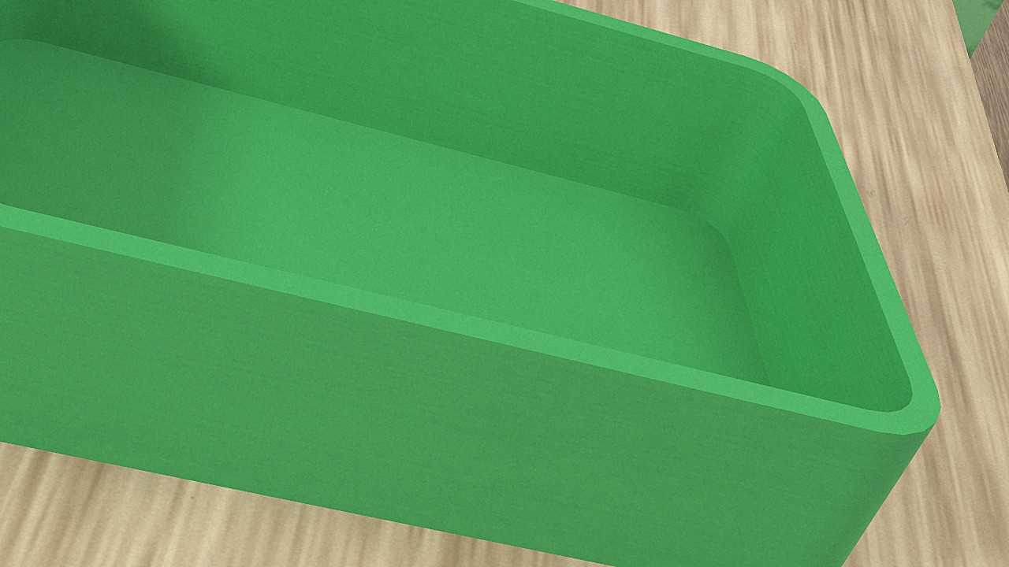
### Give me the depth of point (640, 344). Round it.
From where the picture was taken, point (640, 344) is about 40 cm away.

### Is point (491, 324) located more distant from the camera compared to point (87, 50)?
No

### Give me the range from the camera to point (662, 30). Round it.
The z-distance from the camera to point (662, 30) is 53 cm.

### Point (353, 377) or point (891, 250): which one is nearer the camera?
Of point (353, 377) and point (891, 250), the camera is closer to point (353, 377).

